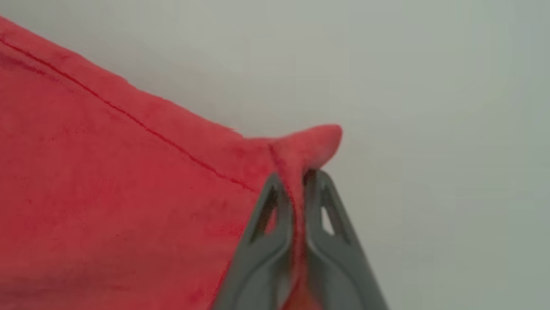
Operator: What's the depth of the point at 499,231 in this frame, in centimeters? Just the number.
Robot: 26.2
Operator: Estimate the distance from the camera to the point at 274,7. (Unit: centimeters) Just the number.
Robot: 24.5
Operator: Camera distance of the point at 467,86, in centimeters? Just the number.
Robot: 22.9
Operator: the depth at the point at 192,10, in centimeters? Just the number.
Robot: 26.2
